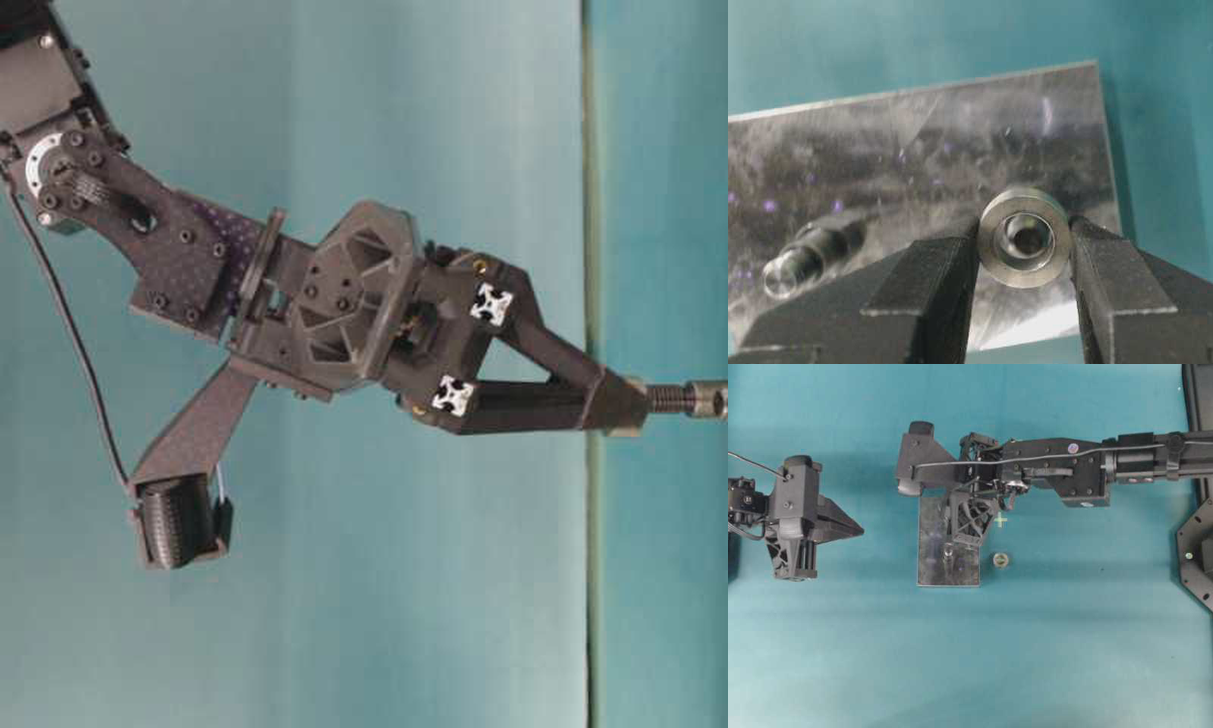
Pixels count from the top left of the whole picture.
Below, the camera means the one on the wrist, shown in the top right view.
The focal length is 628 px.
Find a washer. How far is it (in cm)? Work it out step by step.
Location: (1019, 270)
Edge pixels: (1024, 186), (1024, 288)
Size in the image = 288 - 186 = 102 px
Physical size ≈ 2.7 cm
Distance = focal length · physical size / size in the image = 628 · 2.7 / 102 = 16.6 cm
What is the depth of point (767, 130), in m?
0.223
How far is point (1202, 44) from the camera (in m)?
0.249
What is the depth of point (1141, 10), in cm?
24.6
